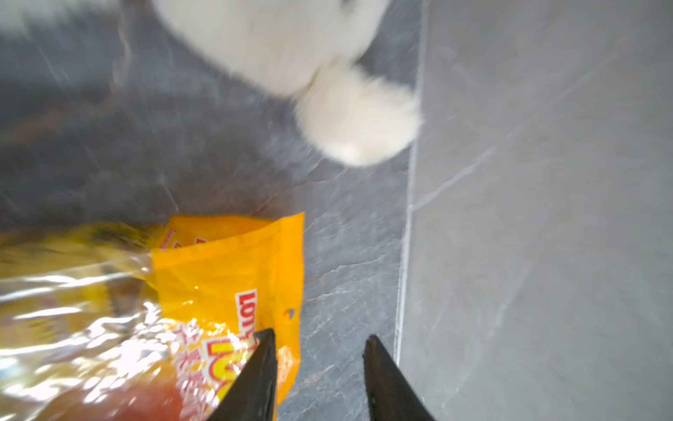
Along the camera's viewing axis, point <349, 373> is 9.9 inches out.
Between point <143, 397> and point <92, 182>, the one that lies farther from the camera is point <92, 182>.
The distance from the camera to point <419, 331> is 12.7 inches.
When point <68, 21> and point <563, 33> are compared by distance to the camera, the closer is point <68, 21>.
